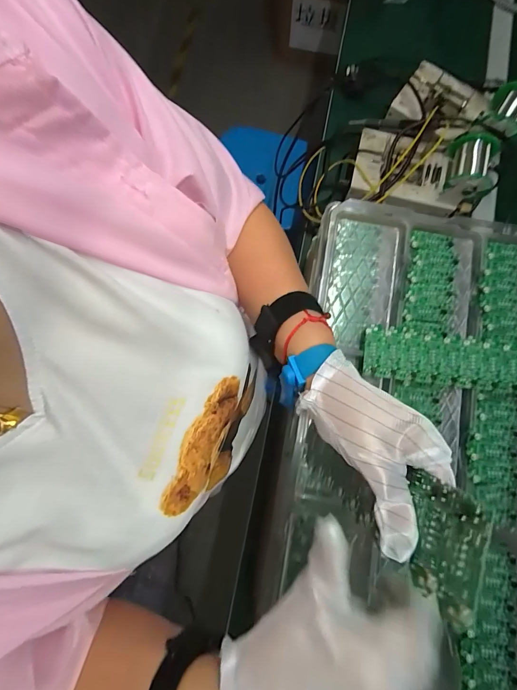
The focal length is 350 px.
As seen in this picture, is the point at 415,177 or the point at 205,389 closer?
the point at 205,389

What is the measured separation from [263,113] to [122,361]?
131.1 centimetres

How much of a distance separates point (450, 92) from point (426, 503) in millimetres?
665

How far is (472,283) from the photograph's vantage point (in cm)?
42.3

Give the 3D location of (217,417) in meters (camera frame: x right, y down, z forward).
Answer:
(-0.027, 0.049, 0.250)

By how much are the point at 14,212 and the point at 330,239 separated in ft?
1.161

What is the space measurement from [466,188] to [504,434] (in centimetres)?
36.1

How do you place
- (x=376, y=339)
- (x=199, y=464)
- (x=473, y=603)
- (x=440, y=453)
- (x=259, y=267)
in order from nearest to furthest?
(x=473, y=603) → (x=440, y=453) → (x=199, y=464) → (x=259, y=267) → (x=376, y=339)

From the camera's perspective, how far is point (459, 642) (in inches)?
15.00

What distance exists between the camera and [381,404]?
22.8 centimetres

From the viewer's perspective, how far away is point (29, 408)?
0.176 meters

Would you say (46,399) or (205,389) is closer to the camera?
(46,399)

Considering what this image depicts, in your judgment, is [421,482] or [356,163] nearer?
[421,482]

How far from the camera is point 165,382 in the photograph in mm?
216

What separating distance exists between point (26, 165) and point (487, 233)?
0.487 metres

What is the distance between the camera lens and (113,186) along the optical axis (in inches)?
6.79

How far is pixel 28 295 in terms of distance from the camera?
16.1 centimetres

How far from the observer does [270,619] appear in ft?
0.755

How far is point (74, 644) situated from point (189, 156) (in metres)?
0.348

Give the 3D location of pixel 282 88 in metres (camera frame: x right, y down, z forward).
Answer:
(0.094, -0.957, 1.200)

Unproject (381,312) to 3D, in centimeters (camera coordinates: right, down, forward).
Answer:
(15.7, -4.3, 42.7)

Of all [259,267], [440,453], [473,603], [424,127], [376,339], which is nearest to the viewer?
[473,603]

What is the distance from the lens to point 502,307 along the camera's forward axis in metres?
0.412
